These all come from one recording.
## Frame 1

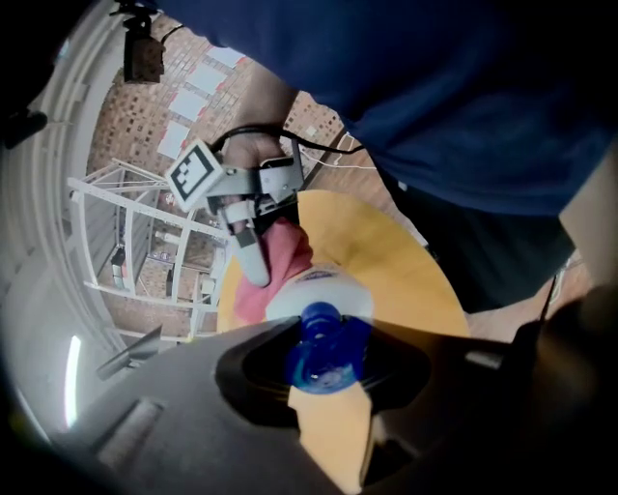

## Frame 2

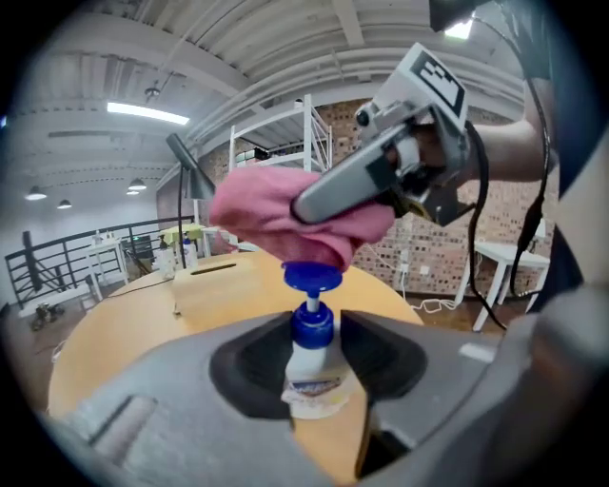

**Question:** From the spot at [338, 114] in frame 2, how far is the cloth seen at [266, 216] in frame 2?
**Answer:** approx. 186.8 centimeters

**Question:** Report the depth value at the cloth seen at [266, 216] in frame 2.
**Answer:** approx. 10.8 centimeters

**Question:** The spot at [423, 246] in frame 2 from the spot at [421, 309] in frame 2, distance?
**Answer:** approx. 65.1 centimeters

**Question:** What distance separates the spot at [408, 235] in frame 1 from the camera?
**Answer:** approx. 19.8 centimeters

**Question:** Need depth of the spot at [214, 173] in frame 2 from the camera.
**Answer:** approx. 228.3 centimeters

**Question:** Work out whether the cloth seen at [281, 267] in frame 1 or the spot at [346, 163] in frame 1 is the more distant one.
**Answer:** the spot at [346, 163] in frame 1

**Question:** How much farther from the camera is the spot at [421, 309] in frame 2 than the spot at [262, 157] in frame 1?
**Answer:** 103.2 centimeters

